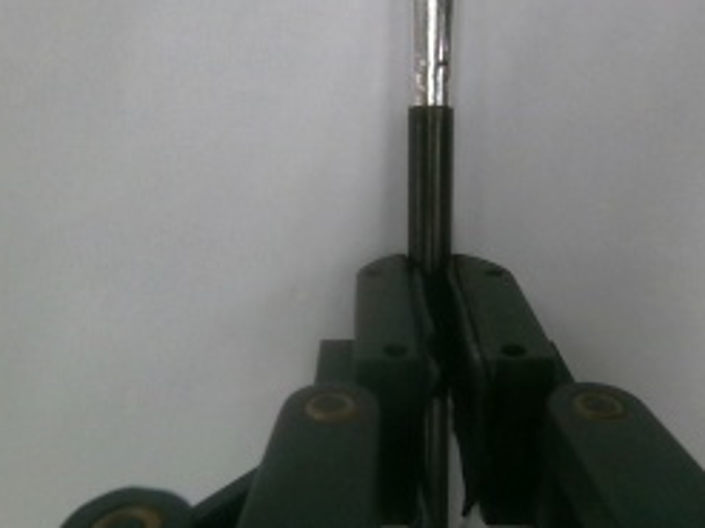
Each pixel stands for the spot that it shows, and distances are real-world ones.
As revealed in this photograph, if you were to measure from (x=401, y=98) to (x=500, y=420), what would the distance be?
5.7 cm

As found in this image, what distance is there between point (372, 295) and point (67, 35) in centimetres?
6.8

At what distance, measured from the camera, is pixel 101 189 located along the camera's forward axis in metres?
0.106

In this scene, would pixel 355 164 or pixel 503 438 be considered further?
pixel 355 164

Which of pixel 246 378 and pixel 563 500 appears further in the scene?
pixel 246 378

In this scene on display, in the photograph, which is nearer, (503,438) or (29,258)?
(503,438)

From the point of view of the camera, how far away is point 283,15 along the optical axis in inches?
4.05

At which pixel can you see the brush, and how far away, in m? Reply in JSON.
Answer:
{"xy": [429, 164], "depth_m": 0.103}

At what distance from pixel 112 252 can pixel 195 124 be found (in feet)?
0.087

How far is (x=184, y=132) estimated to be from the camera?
10.5cm

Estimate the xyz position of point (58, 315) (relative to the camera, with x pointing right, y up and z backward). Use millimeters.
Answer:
(-51, -9, -109)

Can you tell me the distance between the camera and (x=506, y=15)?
0.103m

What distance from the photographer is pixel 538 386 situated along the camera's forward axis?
7.2 cm

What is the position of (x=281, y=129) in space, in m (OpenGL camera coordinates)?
(-0.012, 0.023, -0.105)

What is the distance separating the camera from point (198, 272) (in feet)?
0.355

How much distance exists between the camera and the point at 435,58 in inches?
4.05

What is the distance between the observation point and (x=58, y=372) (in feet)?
0.362

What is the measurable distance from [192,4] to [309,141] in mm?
29
